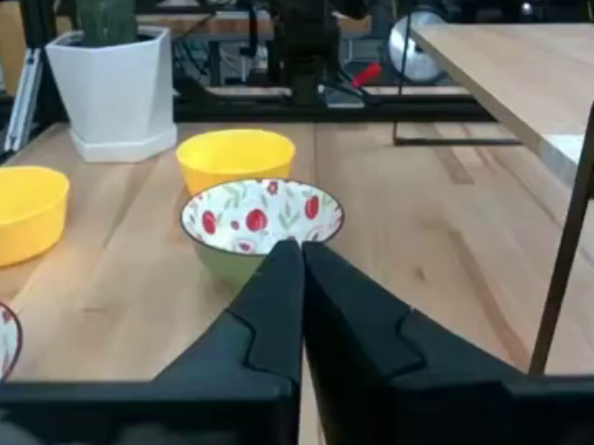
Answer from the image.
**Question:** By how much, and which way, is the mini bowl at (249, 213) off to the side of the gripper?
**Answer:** Roughly 2.0 centimeters left.

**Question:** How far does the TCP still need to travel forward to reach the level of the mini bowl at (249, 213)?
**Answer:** Roughly 31.8 centimeters.

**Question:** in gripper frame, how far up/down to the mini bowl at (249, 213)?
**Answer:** Go 12.7 centimeters down.

